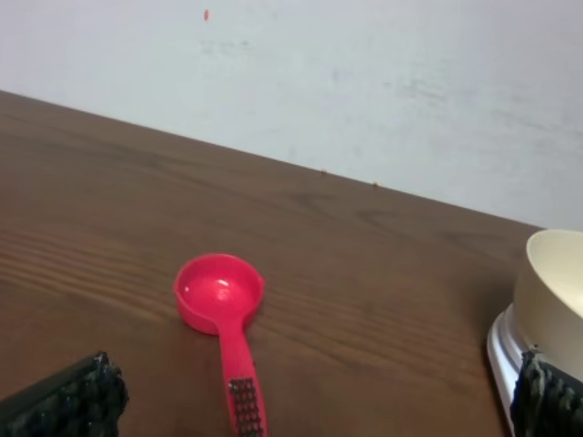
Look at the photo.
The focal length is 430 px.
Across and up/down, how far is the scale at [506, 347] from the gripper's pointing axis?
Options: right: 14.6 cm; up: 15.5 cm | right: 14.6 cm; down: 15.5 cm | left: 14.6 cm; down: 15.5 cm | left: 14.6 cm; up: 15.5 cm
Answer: right: 14.6 cm; down: 15.5 cm
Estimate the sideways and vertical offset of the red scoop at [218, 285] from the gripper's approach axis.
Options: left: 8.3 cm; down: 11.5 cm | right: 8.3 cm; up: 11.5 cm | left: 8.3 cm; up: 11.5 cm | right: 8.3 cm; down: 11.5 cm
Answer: left: 8.3 cm; down: 11.5 cm
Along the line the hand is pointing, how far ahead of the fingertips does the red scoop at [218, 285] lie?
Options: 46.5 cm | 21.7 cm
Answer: 21.7 cm
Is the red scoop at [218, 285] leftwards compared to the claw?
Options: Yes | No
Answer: Yes
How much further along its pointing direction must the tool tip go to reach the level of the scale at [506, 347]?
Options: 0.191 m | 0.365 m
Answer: 0.191 m
